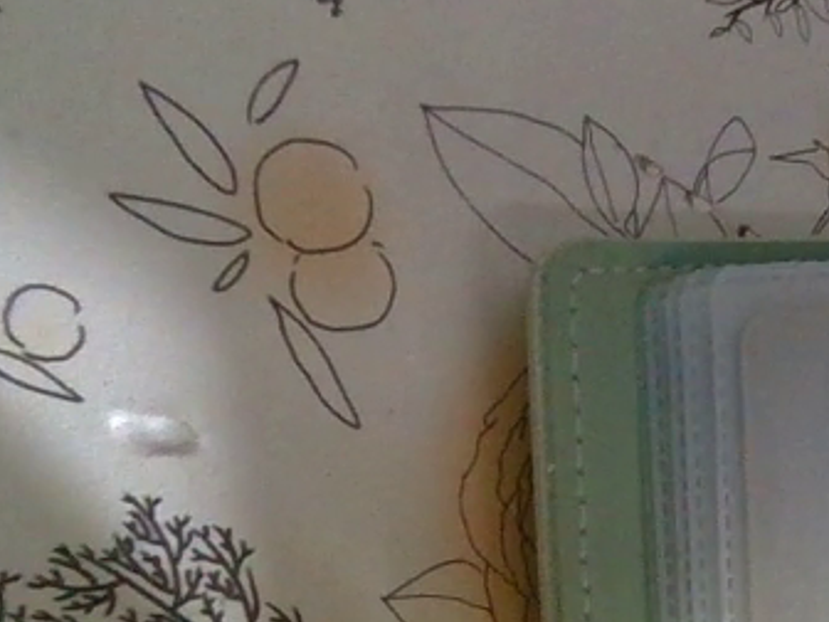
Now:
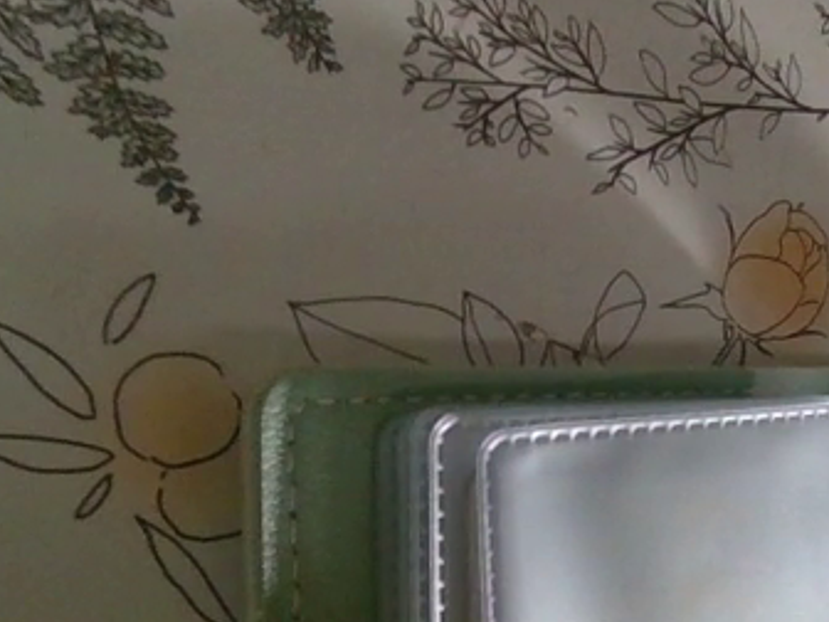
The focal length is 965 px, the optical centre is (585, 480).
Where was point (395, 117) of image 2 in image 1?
out of view
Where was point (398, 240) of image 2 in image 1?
[525, 57]
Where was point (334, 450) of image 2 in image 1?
moved
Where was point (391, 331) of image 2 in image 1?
[515, 147]
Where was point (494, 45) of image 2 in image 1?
out of view
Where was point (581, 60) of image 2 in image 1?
out of view
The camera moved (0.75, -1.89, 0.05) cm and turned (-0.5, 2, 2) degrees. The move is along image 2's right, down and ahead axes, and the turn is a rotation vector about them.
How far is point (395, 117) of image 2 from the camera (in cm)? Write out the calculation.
Same point in image 1: out of view, so can't triangulate
Depth ~ 9.2 cm
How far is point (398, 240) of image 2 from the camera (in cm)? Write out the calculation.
Same point in image 1: (525, 57)
Lens distortion: small
Corrected for the turn = (525, 57) rotated by (0.5, -2, -2) degrees = (476, 49)
Parallax in y = 49 - 240 = -191 px
Pixels from centre = 49 - 480 = -431 px
Depth = (focal length * move down - pixels from centre * move ahead) / parallax = (965 * (-1.89) - (-431) * 0.05) / (-191) = (-1823.85 - (-21.55)) / (-191) = -1802.3 / (-191) = 9.4 cm
